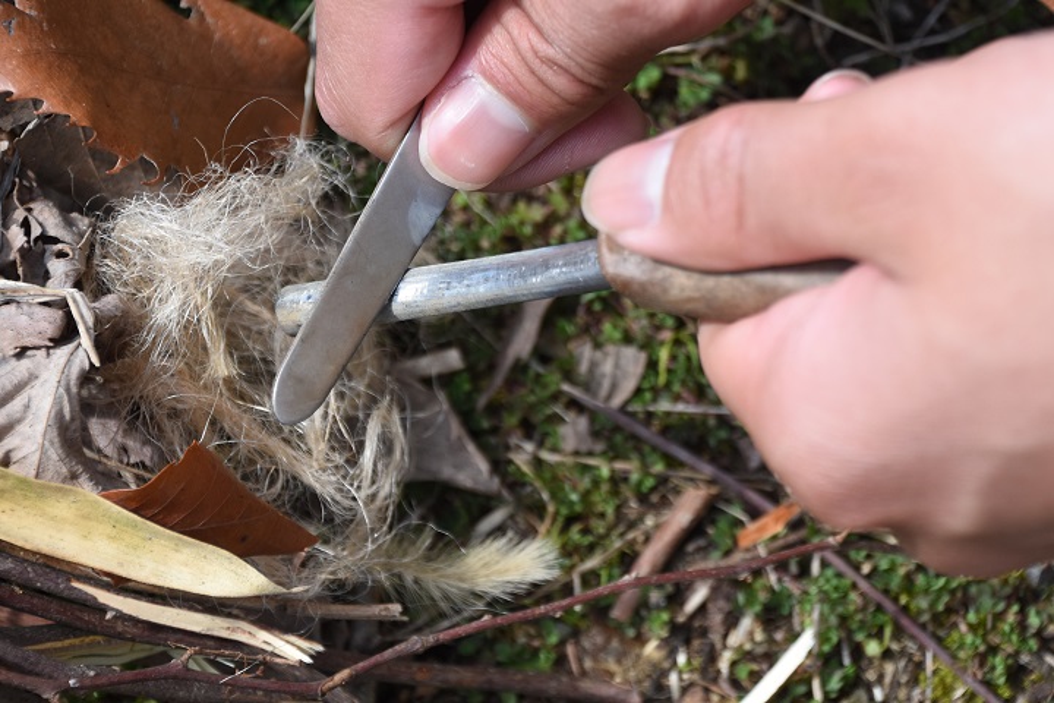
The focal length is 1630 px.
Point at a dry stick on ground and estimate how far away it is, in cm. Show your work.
Position in the image: (565, 605)
Edges: (319, 689), (833, 539)
Span in pixels = sqrt((833 - 319)^2 + (689 - 539)^2) = 535 px
Actual span: about 10.7 cm
Depth = focal length * actual span / span in pixels = 1630 * 10.7 / 535 = 32.6 cm
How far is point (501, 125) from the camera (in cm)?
30.8
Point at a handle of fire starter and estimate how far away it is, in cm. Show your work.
Position in the image: (707, 284)
Edges: (605, 276), (848, 267)
Span in pixels = sqrt((848 - 605)^2 + (276 - 267)^2) = 243 px
Actual span: about 3.8 cm
Depth = focal length * actual span / span in pixels = 1630 * 3.8 / 243 = 25.5 cm
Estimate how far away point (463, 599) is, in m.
0.36
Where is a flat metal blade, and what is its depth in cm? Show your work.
Position in the image: (362, 281)
Edges: (283, 422), (417, 117)
Span in pixels = sqrt((417 - 283)^2 + (422 - 117)^2) = 333 px
Actual span: about 6.3 cm
Depth = focal length * actual span / span in pixels = 1630 * 6.3 / 333 = 30.8 cm
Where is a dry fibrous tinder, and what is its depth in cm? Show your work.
Position in the image: (234, 366)
Edges: (151, 195), (441, 604)
Span in pixels = sqrt((441 - 151)^2 + (604 - 195)^2) = 501 px
Actual span: about 10.7 cm
Depth = focal length * actual span / span in pixels = 1630 * 10.7 / 501 = 34.8 cm
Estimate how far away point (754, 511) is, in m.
0.38
